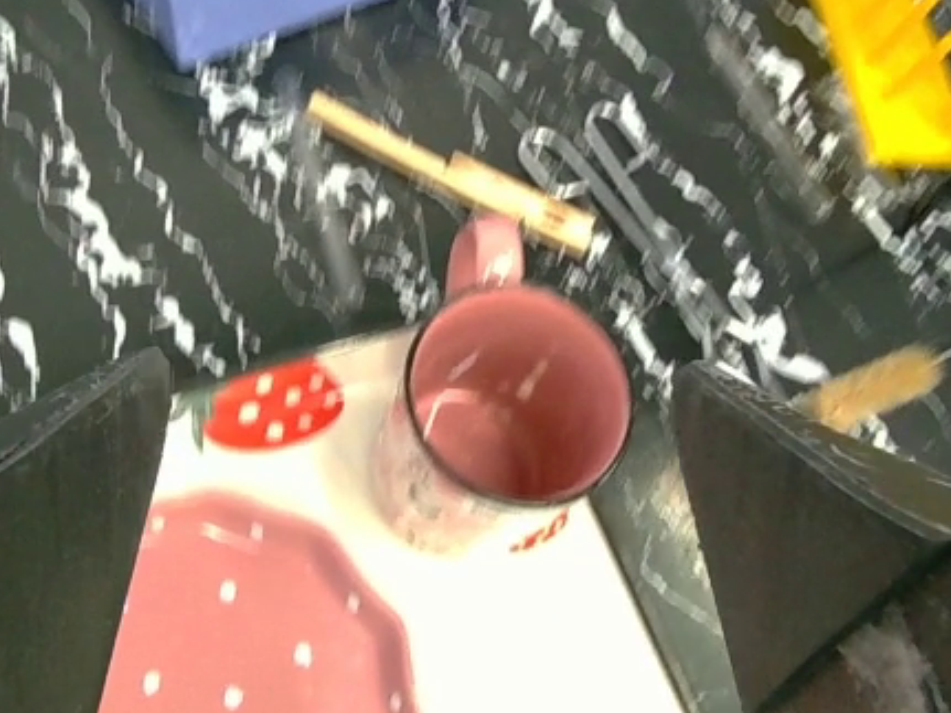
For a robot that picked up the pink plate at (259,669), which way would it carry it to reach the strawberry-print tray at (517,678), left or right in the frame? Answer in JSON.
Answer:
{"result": "right"}
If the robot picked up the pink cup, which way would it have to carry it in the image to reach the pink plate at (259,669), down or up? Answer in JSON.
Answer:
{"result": "down"}
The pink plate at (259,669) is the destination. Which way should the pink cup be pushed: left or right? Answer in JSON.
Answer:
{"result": "left"}
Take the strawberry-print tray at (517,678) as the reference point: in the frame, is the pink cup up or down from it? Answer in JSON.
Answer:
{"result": "up"}
